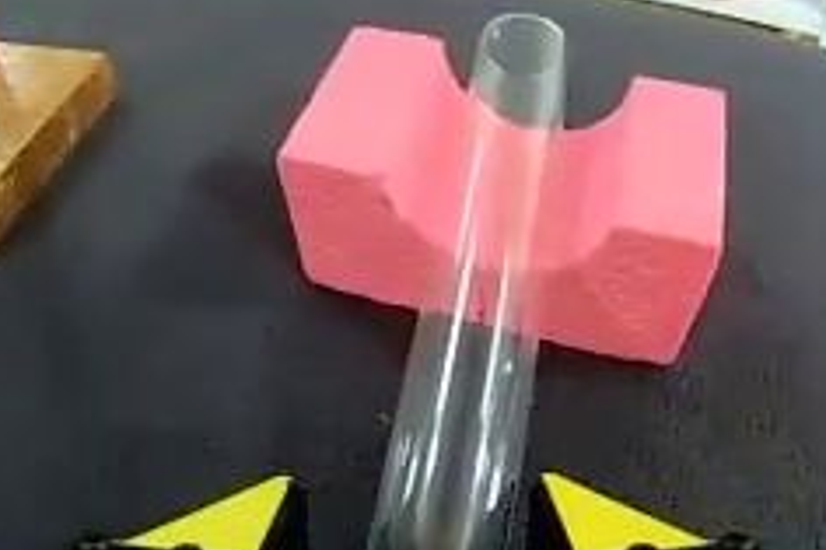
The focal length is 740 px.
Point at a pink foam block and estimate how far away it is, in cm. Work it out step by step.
Pixel: (607, 201)
Endpoints: (278, 153), (722, 233)
Span in the image = √((722 - 278)² + (233 - 153)²) = 451 px
Physical span ≈ 7.9 cm
Depth = focal length · physical span / span in the image = 740 · 7.9 / 451 = 13.0 cm
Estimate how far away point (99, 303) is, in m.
0.153
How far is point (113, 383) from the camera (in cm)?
14.0
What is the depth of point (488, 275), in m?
0.133
